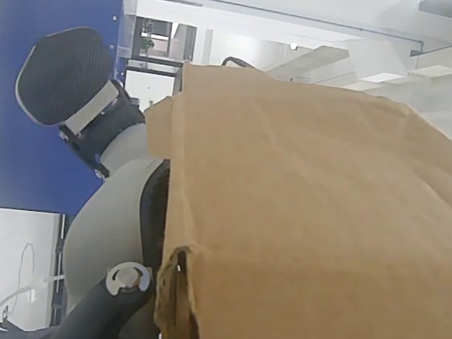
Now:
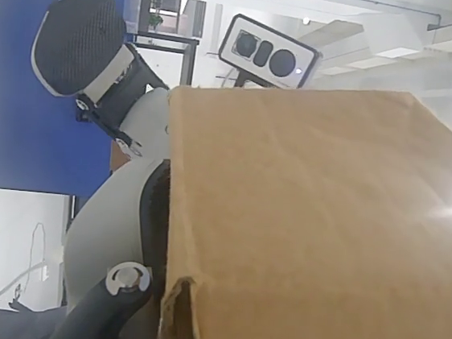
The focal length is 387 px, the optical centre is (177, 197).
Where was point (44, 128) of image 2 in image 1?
[39, 148]
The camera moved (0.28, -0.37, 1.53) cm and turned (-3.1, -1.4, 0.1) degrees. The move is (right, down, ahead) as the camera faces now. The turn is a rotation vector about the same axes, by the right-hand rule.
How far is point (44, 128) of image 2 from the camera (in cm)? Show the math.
Same point in image 1: (39, 148)
Lens distortion: small
With the camera's turn undone = (39, 148) rotated by (3.1, 1.4, -0.1) degrees = (48, 127)
Shift in x = 48 - 44 = 4 px, too small to triangulate
Estimated depth ≈ 63.0 cm
